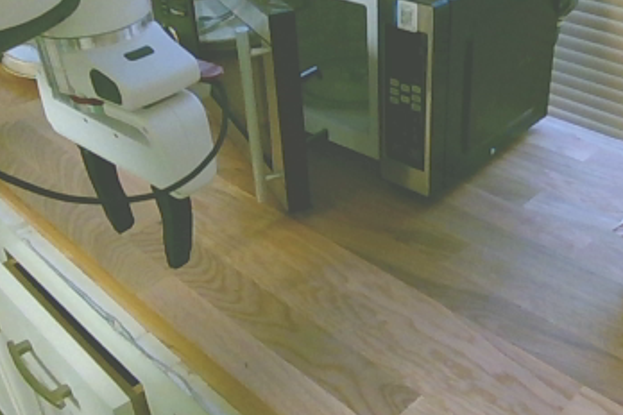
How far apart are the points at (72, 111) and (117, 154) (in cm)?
6.1
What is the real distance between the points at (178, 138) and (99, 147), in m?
0.113
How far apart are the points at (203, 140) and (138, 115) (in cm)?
5.0
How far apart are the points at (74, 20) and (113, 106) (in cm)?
6.5
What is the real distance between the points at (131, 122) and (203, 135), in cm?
5.7
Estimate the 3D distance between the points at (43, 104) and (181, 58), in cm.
18.3
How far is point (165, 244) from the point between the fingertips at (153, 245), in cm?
5.4
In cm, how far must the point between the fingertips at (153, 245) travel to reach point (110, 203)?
5.5
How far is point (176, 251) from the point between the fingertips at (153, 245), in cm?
5.5
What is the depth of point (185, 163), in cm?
52.6
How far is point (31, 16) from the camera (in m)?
0.445
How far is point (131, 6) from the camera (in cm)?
51.8
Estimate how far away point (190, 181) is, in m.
0.534
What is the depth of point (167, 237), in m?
0.597
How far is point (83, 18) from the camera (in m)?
0.497
